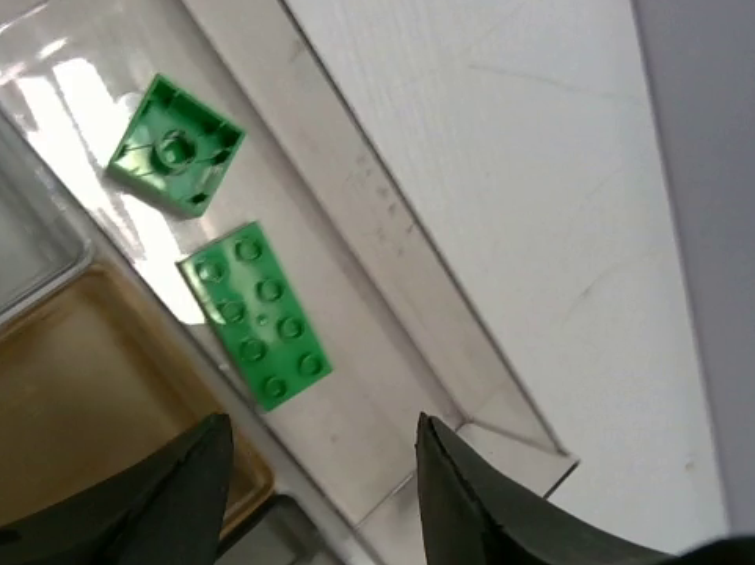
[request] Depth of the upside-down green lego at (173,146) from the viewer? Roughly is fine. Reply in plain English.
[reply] The image puts the upside-down green lego at (173,146) at a depth of 8 inches.
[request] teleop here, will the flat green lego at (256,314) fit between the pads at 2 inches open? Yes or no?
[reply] yes
